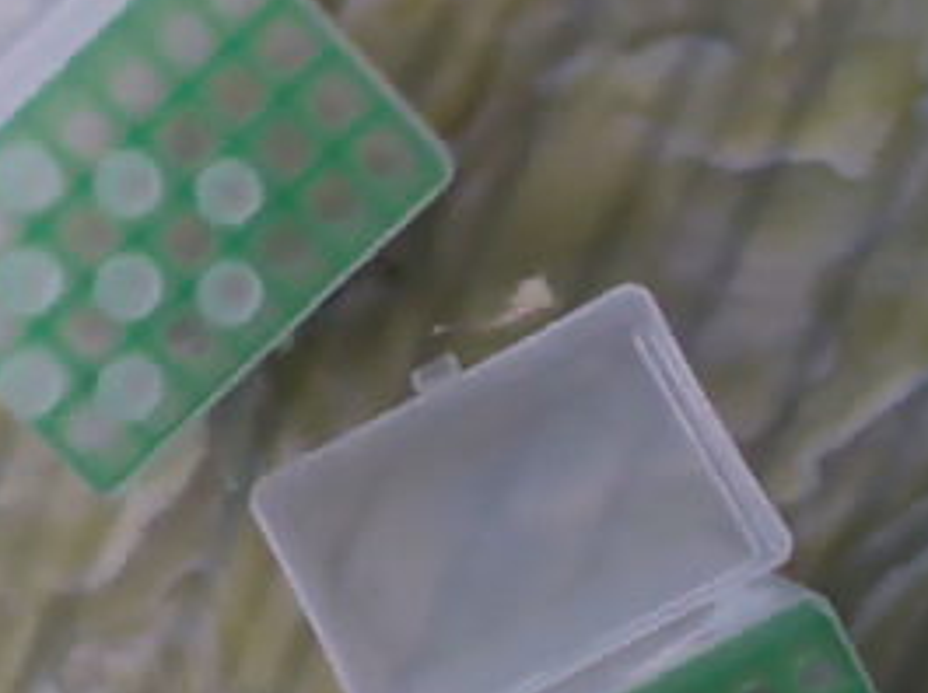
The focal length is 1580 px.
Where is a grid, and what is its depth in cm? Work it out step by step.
Position in the image: (215, 166)
Edge pixels: (47, 87), (286, 333)
Span in the image = sqrt((286 - 47)^2 + (333 - 87)^2) = 343 px
Physical span ≈ 8.2 cm
Depth = focal length * physical span / span in the image = 1580 * 8.2 / 343 = 37.8 cm
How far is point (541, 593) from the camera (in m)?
0.539
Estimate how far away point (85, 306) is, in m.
0.386
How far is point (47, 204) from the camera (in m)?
0.381
